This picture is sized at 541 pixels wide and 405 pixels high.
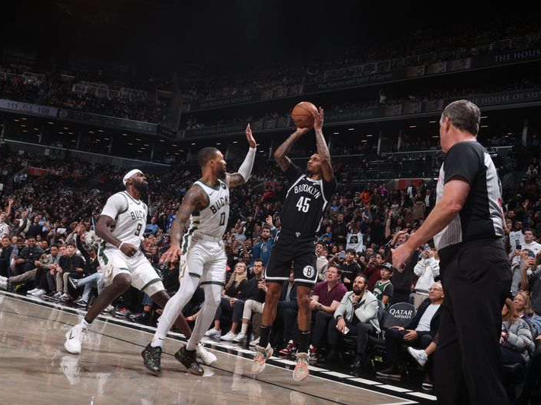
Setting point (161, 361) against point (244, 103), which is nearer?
point (161, 361)

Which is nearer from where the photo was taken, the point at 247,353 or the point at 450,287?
the point at 450,287

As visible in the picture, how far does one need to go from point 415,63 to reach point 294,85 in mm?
8425

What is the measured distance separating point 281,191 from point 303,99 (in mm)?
14411

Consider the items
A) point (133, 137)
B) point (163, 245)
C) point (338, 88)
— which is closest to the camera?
point (163, 245)

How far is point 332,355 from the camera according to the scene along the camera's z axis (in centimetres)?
705

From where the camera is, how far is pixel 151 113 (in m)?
41.2

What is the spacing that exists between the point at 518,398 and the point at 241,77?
39.4 m

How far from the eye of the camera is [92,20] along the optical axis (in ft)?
154

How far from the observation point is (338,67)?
1365 inches

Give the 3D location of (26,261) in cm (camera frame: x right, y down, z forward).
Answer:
(-568, 138, 1211)

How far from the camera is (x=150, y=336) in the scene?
23.0 ft

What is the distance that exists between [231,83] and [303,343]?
38.4 metres

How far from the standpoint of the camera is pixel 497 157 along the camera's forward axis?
18.5m

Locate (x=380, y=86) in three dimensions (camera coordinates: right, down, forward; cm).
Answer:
(659, -701, 3183)

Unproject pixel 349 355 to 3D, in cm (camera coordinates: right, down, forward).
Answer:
(114, 221, 759)

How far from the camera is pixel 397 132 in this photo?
3137 cm

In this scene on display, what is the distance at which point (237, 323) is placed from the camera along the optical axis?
8.37m

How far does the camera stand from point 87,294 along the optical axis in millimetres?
10421

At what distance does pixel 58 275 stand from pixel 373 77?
2391 centimetres

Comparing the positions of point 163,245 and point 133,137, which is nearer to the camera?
point 163,245

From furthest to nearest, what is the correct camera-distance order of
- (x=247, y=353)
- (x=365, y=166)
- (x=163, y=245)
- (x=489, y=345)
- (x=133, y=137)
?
(x=133, y=137)
(x=365, y=166)
(x=163, y=245)
(x=247, y=353)
(x=489, y=345)

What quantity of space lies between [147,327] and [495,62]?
23822mm
